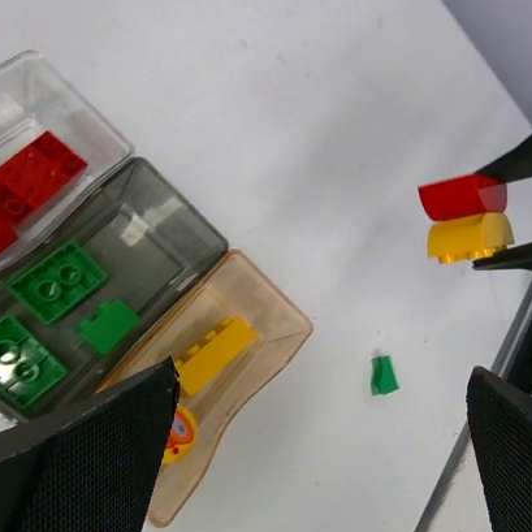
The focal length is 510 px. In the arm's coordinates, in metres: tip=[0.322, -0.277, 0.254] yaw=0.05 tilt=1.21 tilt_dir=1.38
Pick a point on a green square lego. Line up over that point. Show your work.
Green square lego: at (7, 354)
Where the gripper would land: (143, 413)
Gap right in the picture ~ -0.085 m
Gap up in the picture ~ 0.029 m
Picture right, in the arm's axes = (cos(yaw), sin(yaw)) = (cos(0.05), sin(0.05)) = (0.999, 0.050)
Picture up, in the arm's axes = (-sin(yaw), cos(yaw)) = (-0.050, 0.999)
Move = gap right * picture right + gap up * picture up = -0.085 * (0.999, 0.050) + 0.029 * (-0.050, 0.999) = (-0.086, 0.025) m
New position = tip + move = (0.322, -0.277) + (-0.086, 0.025) = (0.236, -0.252) m
Distance to move = sqrt((-0.086)**2 + 0.025**2) = 0.090 m
Lined up to begin with (within 0.02 m)? 0.090 >= 0.02, so no
